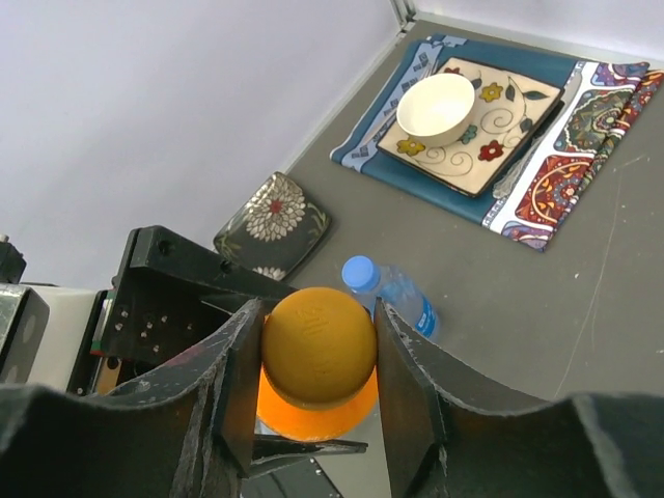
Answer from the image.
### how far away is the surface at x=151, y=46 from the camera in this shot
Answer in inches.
23.8 in.

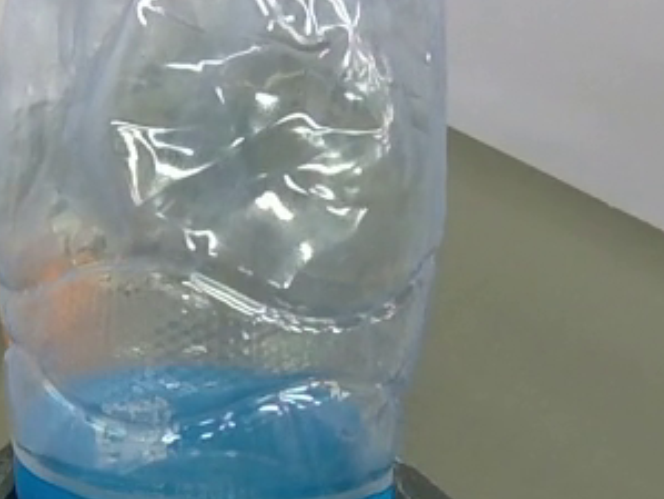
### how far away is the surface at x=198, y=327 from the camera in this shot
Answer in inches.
3.6 in.

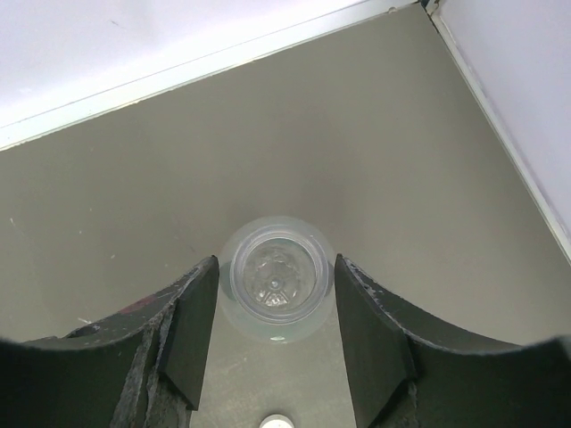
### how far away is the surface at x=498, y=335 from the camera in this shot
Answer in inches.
12.9 in.

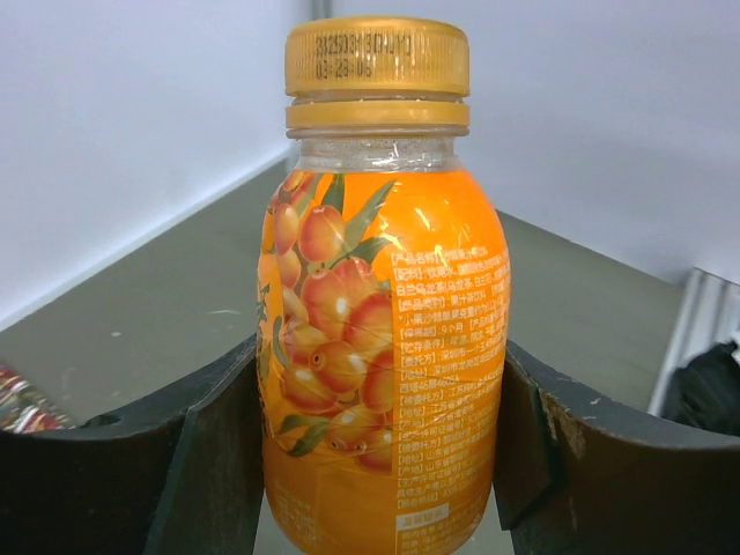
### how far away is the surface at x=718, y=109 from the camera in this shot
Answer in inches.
22.0 in.

